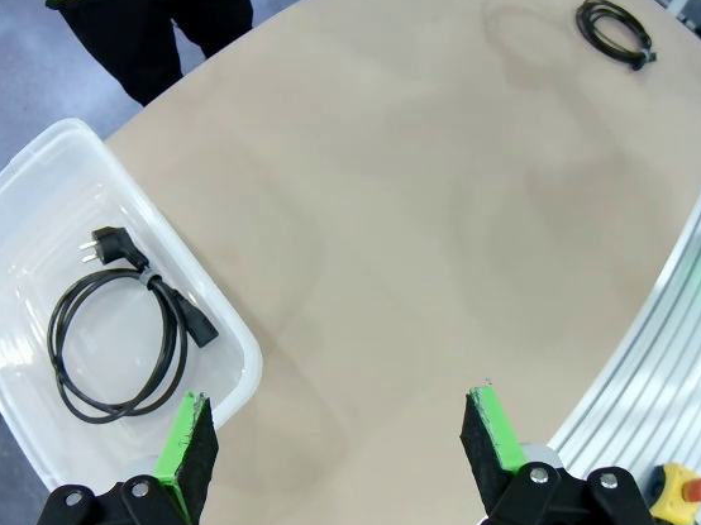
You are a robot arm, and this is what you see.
* **farther object (point x=44, y=75 | point x=234, y=435):** point x=44, y=75
* **front-most of point x=29, y=432, point x=599, y=301:** point x=29, y=432
* **far object point x=29, y=203 vs point x=56, y=113:** point x=56, y=113
* **point x=44, y=75 to point x=29, y=203 dist:** 181.4 cm
* **point x=29, y=432 to point x=234, y=435 straight line:** 19.0 cm
* **range to point x=165, y=105:** 51.9 cm
